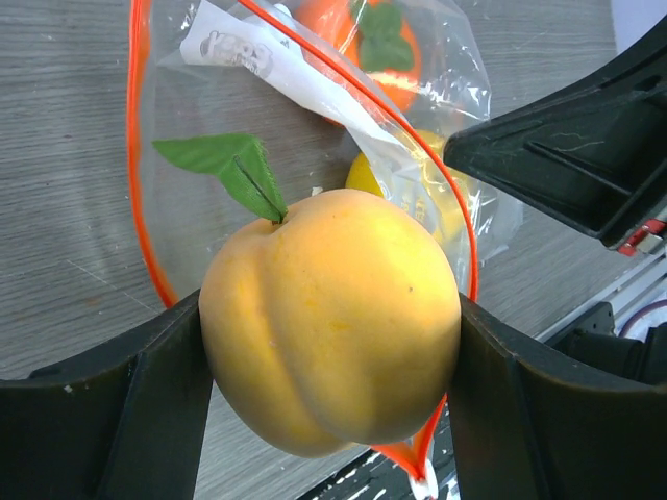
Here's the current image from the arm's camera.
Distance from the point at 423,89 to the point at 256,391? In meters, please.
About 0.304 meters.
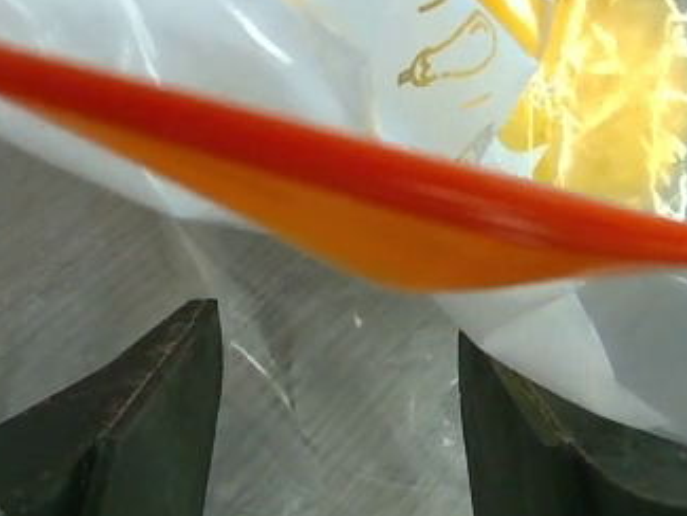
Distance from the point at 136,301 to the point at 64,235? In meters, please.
About 0.023 meters.
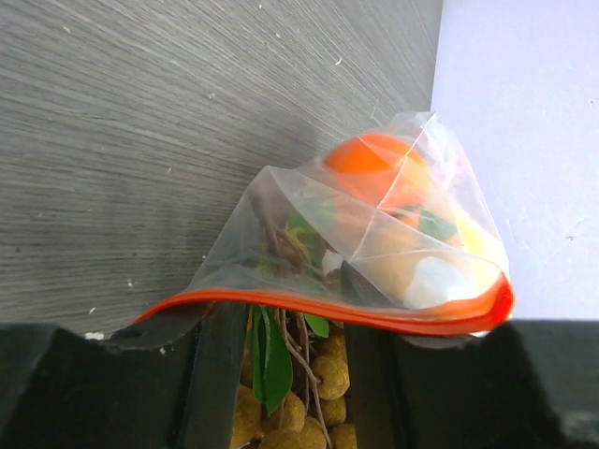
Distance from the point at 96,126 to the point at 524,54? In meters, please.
About 0.661 meters.
